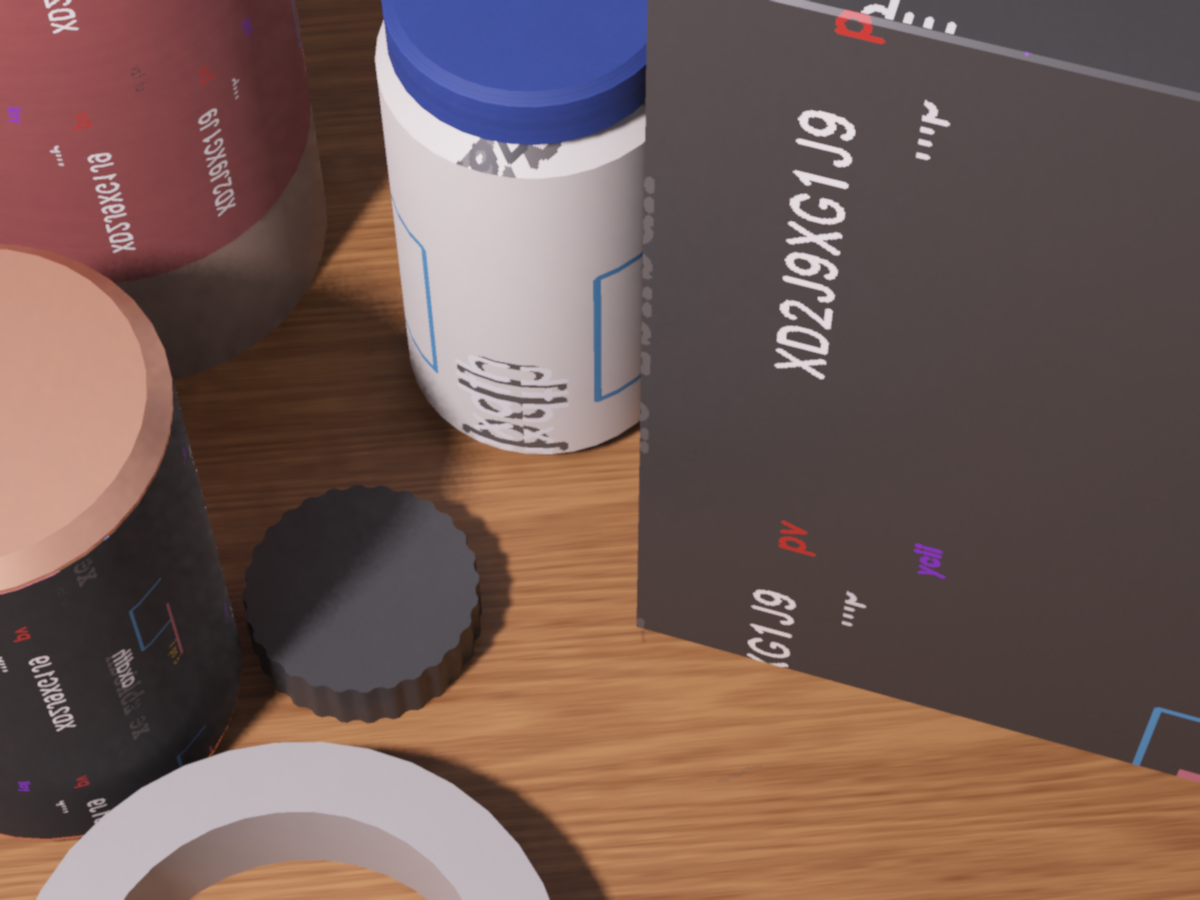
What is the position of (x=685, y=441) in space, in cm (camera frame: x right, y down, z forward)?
(1.6, -0.2, 49.3)

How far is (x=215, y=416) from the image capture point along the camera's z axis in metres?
0.59

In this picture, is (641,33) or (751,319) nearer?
(751,319)

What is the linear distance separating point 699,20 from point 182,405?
0.765 ft

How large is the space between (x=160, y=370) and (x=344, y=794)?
98mm

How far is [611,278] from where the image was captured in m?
0.53

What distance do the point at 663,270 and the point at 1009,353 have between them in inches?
2.35

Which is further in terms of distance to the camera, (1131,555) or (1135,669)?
(1135,669)

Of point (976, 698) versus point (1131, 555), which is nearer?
point (1131, 555)

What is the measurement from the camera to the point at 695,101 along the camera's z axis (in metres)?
0.41

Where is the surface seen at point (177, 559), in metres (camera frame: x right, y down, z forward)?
(-0.077, 0.020, 0.484)

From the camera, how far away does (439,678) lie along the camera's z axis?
1.797 ft

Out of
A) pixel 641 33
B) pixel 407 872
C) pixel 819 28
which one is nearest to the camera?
pixel 819 28

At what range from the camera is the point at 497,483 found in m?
0.58

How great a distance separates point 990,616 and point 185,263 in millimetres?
185

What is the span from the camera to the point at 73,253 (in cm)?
55.2

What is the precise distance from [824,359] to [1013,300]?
1.66 inches

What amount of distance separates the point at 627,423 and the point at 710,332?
0.396 feet

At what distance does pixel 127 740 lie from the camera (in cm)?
50.9

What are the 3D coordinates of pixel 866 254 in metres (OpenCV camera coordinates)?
(0.043, -0.032, 0.428)

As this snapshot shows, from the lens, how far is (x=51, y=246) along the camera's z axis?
0.55m

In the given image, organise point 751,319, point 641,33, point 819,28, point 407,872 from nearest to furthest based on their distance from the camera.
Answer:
point 819,28 → point 751,319 → point 641,33 → point 407,872

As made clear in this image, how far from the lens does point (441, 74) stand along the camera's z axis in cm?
48.3
